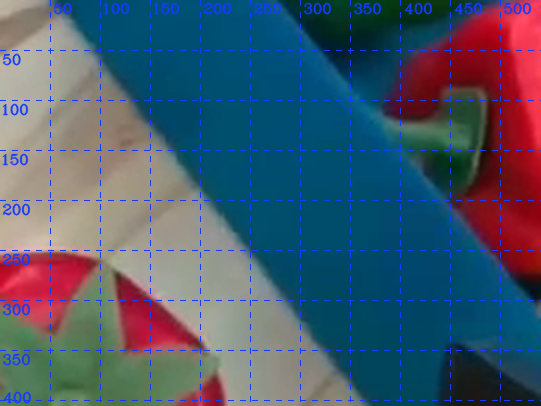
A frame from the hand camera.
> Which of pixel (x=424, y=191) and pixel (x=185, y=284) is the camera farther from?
pixel (x=185, y=284)
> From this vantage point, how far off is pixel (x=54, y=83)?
248 mm
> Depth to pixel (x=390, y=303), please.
222 mm
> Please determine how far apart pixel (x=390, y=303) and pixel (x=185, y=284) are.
51 mm
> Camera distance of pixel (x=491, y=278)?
198 mm
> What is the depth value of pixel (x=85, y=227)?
230 mm
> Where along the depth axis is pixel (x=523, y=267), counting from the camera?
244 mm
